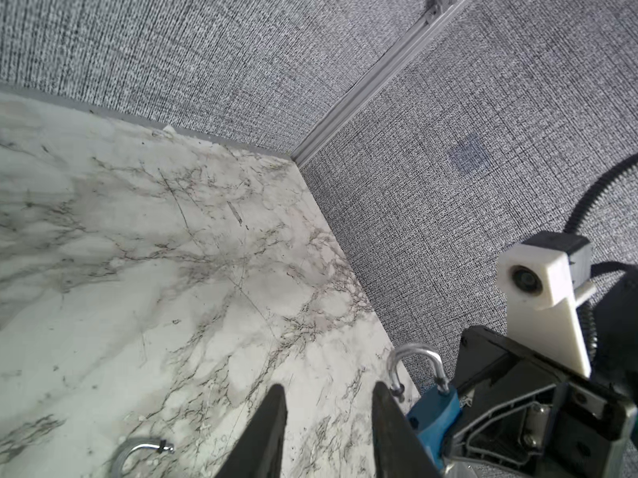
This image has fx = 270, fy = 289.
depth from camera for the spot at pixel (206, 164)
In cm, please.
47.6 cm, roughly.

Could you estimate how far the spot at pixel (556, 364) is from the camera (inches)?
7.0 in or so.

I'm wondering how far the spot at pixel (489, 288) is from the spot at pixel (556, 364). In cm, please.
Straight line: 47.0 cm.

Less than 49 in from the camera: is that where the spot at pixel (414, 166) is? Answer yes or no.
yes

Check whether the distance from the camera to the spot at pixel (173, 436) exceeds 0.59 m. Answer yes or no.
no

